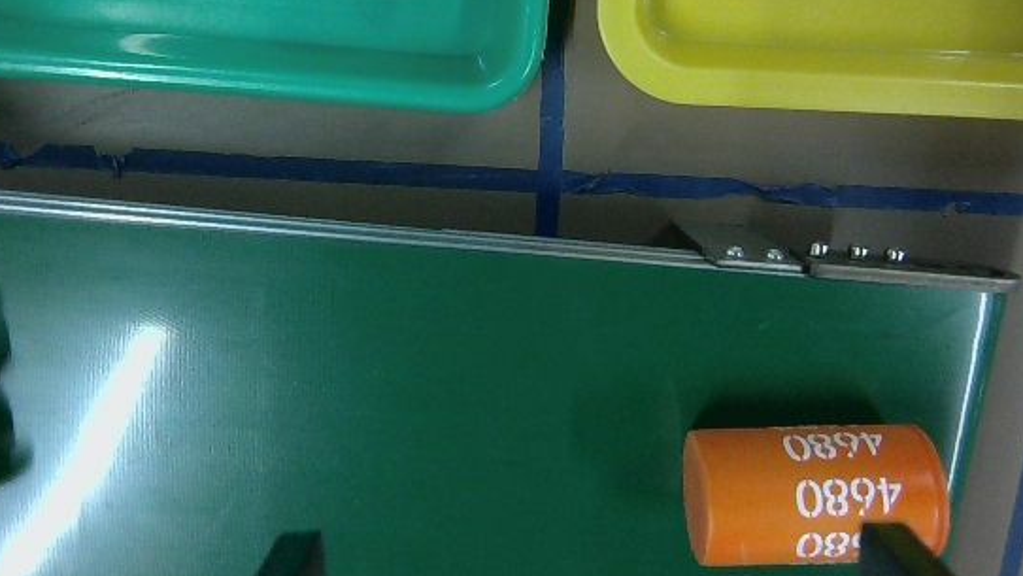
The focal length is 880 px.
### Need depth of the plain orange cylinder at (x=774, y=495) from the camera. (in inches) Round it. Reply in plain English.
The distance between the lens and the plain orange cylinder at (x=774, y=495) is 11 in.

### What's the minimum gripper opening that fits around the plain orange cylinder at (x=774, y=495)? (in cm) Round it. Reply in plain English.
The plain orange cylinder at (x=774, y=495) measures 4 cm across.

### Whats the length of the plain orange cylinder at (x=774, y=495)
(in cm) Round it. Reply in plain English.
A ruler laid along the plain orange cylinder at (x=774, y=495) would read about 8 cm.

